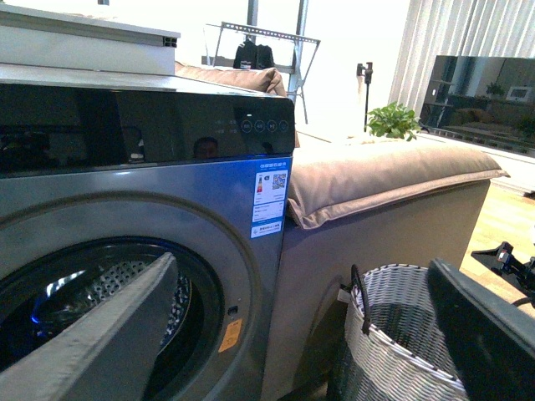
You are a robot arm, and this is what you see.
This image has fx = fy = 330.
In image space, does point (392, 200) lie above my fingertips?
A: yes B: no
A
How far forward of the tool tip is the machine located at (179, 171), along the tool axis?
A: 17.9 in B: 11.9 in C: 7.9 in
B
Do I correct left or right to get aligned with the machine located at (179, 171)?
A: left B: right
A
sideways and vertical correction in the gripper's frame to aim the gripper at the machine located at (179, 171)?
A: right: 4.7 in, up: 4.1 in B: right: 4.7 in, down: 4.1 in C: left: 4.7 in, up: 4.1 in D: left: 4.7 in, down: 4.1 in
D
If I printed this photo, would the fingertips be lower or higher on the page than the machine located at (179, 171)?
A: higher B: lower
B
